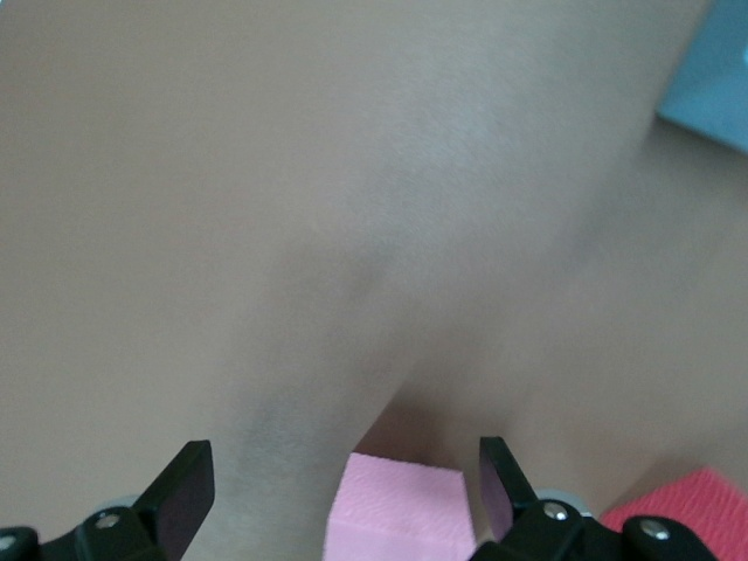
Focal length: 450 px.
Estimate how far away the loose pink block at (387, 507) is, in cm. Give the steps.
Real size ≈ 6.4 cm
Edges: (332, 507), (468, 507)
Size in pixels = 468 − 332 = 136 px
Depth = focal length × real size / size in pixels = 450 × 6.4 / 136 = 21.2 cm
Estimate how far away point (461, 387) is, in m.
0.234
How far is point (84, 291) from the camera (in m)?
0.247
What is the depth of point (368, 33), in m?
0.220
